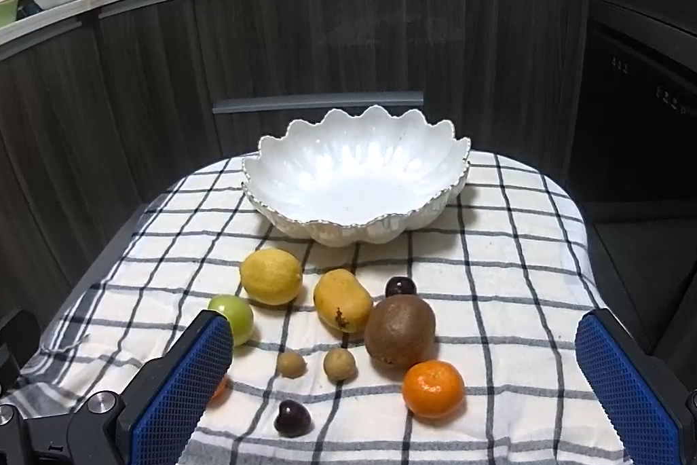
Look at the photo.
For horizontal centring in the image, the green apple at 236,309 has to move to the right.
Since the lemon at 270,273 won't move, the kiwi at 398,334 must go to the left in the image to meet it.
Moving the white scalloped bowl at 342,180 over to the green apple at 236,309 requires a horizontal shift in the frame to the left.
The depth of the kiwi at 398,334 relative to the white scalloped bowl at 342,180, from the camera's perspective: closer.
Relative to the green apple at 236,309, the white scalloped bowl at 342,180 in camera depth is farther.
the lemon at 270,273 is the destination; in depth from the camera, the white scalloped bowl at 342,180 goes closer
